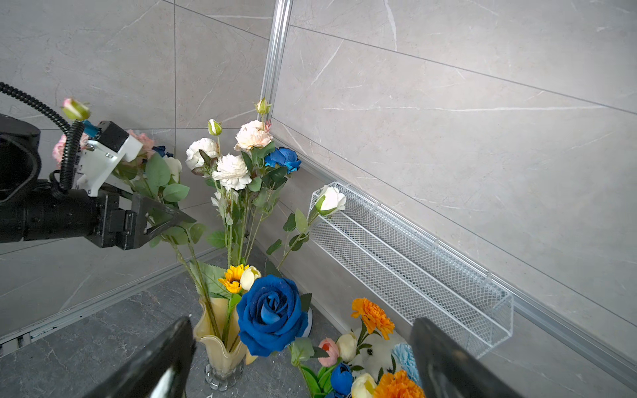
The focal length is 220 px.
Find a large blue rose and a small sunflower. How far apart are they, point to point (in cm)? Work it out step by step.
Large blue rose: pixel (273, 319), depth ~ 20.9 cm
Small sunflower: pixel (231, 281), depth ~ 46.1 cm
Offset in the image plane ~ 13.5 cm
Depth offset = 46.1 - 20.9 = 25.2 cm
Distance = sqrt(offset in the image plane**2 + depth offset**2) = sqrt(13.5**2 + 25.2**2) = 28.6 cm
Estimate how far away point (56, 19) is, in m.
0.374
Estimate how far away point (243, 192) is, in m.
0.461
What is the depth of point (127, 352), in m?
0.534
